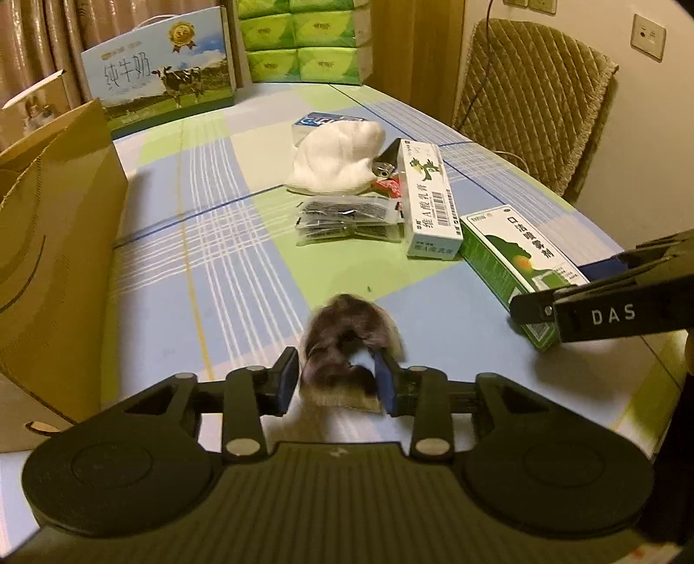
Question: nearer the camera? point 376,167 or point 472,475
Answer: Point 472,475 is the nearer one.

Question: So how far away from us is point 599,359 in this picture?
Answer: 17.3 centimeters, roughly.

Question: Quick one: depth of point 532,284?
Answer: About 18.2 centimeters.

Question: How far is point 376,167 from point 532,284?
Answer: 20.9 centimeters

